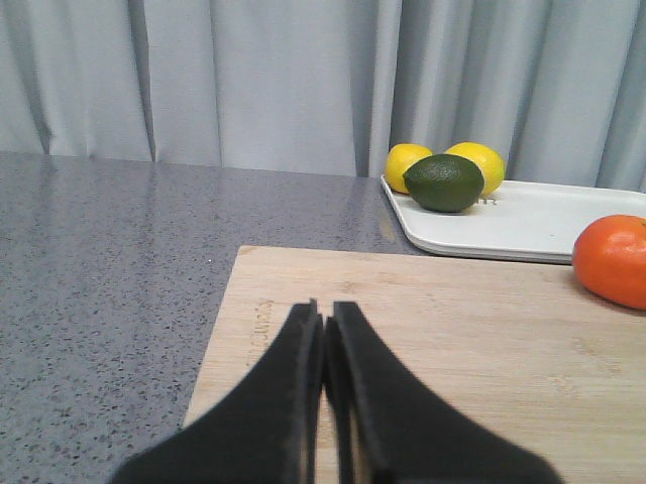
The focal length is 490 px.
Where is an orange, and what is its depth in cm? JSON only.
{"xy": [613, 260], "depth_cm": 32.8}
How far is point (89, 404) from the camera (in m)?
0.233
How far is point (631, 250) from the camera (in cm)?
32.4
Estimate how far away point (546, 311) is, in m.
0.328
